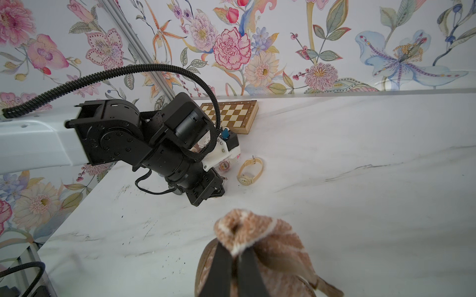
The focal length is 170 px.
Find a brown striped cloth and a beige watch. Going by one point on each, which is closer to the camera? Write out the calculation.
Brown striped cloth: pixel (243, 229), depth ≈ 7.8 cm
Beige watch: pixel (245, 180), depth ≈ 40.6 cm
Compare the depths: 7.8 < 40.6
Closer to the camera: brown striped cloth
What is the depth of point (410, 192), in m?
0.284
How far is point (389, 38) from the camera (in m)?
0.392
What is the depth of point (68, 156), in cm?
18.1
